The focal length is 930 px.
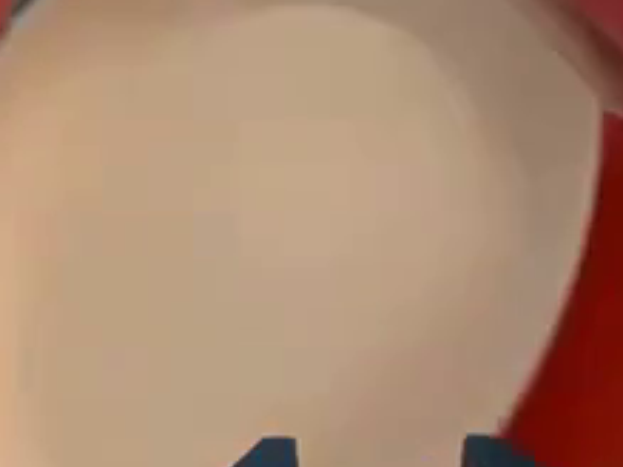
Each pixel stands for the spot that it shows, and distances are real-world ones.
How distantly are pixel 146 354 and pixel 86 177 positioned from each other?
84mm

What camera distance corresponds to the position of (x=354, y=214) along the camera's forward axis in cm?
26.1

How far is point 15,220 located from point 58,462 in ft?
0.334

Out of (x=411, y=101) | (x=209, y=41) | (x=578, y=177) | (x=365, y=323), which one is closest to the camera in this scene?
(x=578, y=177)

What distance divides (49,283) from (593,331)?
0.634 feet

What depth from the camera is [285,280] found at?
265mm

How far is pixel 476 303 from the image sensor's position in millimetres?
220

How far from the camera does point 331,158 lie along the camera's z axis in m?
0.274

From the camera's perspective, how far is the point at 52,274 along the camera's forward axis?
12.87 inches

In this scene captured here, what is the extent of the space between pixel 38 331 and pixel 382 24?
0.154 metres

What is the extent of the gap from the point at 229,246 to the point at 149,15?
109mm

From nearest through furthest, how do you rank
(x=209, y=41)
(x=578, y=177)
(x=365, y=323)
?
(x=578, y=177), (x=365, y=323), (x=209, y=41)

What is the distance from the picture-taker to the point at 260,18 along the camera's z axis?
1.040 feet

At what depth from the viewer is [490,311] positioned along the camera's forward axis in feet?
0.697

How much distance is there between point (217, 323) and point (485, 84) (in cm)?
10.1

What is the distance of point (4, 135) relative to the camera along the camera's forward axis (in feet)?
1.149

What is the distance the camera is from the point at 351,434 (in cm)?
22.6

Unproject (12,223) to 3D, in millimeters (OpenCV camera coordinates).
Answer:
(-111, -3, 344)

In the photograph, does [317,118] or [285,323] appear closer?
[285,323]

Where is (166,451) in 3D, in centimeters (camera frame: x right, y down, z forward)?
(-4.2, 6.3, 26.3)

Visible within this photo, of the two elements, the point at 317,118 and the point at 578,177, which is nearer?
the point at 578,177

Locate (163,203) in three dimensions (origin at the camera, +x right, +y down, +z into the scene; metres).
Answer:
(-0.049, -0.009, 0.309)

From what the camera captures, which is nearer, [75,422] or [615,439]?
[615,439]
